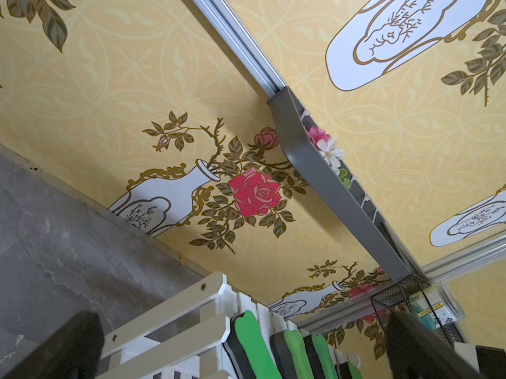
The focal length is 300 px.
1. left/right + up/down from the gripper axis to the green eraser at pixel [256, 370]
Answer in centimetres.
Right 1.4 cm, then down 17.0 cm
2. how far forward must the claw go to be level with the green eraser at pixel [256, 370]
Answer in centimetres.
8.5 cm
